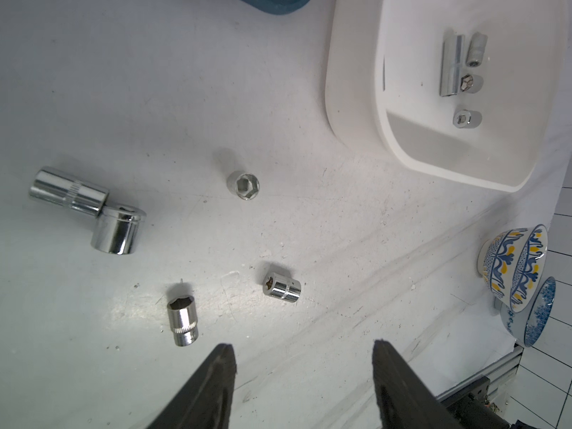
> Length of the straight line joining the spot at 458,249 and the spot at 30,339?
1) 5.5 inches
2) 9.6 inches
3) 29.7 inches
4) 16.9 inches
4
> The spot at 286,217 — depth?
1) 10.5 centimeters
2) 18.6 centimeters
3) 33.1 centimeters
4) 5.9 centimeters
2
